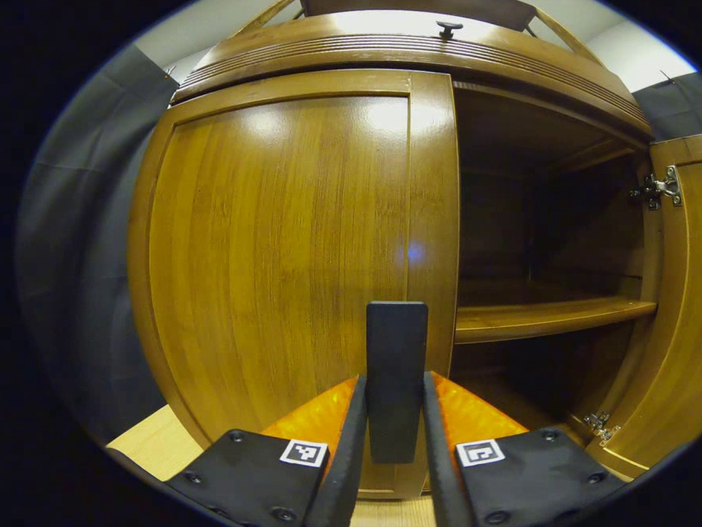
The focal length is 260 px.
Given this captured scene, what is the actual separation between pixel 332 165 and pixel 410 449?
225mm

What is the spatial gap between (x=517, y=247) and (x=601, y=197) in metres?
0.255

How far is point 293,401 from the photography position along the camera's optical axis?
0.608ft

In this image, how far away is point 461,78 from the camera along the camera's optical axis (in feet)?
0.493

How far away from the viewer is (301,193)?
16.9 cm

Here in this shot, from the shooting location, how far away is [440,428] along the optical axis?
0.255 feet

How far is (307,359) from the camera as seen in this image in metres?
0.180

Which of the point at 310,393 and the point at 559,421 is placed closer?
the point at 310,393

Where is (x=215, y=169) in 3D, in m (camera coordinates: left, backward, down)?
(0.112, -0.171, -0.082)

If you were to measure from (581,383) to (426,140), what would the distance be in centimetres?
45.0

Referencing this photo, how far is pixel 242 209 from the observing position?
173 mm

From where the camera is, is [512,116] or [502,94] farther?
[512,116]

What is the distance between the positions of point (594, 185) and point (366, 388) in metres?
0.428

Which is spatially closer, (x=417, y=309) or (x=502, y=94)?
(x=417, y=309)

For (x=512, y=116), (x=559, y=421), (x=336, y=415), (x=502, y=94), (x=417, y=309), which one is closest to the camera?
(x=336, y=415)

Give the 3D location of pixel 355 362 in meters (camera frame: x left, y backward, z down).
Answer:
(-0.001, -0.178, 0.084)

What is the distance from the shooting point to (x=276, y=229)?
0.565 ft

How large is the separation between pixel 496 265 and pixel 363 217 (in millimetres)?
431

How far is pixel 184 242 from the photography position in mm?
179

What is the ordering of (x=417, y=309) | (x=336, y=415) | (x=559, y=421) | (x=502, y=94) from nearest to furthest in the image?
1. (x=336, y=415)
2. (x=417, y=309)
3. (x=502, y=94)
4. (x=559, y=421)

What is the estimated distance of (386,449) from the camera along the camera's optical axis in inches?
4.96

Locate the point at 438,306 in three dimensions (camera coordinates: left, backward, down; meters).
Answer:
(-0.058, -0.162, 0.034)

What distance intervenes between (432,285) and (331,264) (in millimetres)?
70
